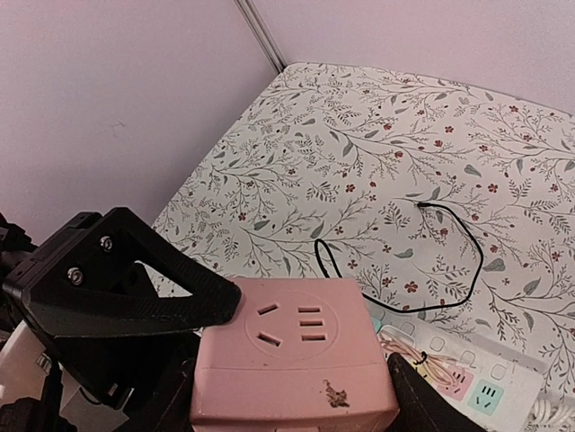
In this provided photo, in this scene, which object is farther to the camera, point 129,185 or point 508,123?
point 129,185

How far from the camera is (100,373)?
4.49 inches

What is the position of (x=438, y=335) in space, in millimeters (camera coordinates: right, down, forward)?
(175, 141, 311)

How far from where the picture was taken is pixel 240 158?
0.670 meters

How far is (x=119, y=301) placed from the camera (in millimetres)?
92

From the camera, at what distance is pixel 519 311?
298 millimetres

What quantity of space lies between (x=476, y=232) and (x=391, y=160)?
0.632 feet

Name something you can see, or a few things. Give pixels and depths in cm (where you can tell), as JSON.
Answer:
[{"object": "thin black cable", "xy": [462, 223]}, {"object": "cube", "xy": [296, 351], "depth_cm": 8.5}, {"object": "coiled pink cable", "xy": [428, 360]}]

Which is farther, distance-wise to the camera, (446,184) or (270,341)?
(446,184)

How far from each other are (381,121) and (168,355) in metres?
0.538

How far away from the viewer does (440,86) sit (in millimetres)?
539

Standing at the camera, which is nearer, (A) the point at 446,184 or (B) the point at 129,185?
(A) the point at 446,184

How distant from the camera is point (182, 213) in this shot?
0.657 metres

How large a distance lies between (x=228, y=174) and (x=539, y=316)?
626 millimetres

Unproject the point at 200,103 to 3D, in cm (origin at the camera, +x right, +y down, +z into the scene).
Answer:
(-22.5, -28.3, 72.6)

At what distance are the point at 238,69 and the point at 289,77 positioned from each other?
14.2 centimetres

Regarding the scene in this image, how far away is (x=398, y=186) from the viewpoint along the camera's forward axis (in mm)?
470

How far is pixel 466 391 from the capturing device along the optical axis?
0.262 meters
